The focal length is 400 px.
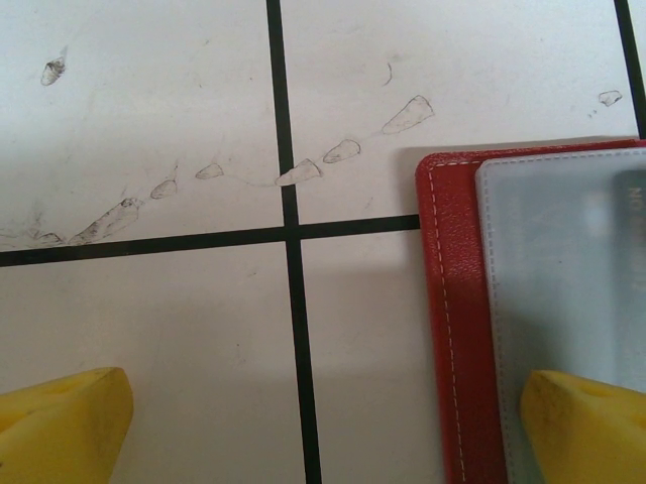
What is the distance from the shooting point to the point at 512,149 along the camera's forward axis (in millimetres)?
107

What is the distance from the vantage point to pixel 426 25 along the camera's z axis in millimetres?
113

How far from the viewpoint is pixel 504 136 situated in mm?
109

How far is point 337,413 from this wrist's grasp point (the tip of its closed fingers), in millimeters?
12

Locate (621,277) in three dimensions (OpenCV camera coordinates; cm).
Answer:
(7.3, 0.8, 9.7)

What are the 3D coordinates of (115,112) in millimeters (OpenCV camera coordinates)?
(-57, -36, 109)

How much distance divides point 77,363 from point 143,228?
0.038 meters

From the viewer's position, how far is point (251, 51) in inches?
4.38

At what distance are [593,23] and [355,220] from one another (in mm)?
89

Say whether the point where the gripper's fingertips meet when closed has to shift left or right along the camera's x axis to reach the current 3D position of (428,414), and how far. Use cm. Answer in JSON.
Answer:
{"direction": "right", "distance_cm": 2.6}

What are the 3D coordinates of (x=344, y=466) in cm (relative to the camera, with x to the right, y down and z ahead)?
(0.6, 5.6, 9.9)

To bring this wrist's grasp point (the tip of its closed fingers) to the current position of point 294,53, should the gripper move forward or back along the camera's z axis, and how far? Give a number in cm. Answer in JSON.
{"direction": "forward", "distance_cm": 1.8}

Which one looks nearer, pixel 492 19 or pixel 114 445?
pixel 114 445

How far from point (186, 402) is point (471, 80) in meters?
0.116

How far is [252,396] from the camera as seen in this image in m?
0.101

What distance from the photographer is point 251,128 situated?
0.109 m

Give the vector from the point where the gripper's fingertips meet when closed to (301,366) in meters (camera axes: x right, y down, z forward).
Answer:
(-0.006, -0.003, 0.008)

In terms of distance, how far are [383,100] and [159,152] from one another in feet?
0.206

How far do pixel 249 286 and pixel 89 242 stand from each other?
0.044 m

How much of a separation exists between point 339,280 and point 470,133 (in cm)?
5.4

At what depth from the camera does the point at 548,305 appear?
9.6 centimetres

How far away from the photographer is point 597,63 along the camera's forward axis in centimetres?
11.2

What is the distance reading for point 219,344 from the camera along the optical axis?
10.2 centimetres
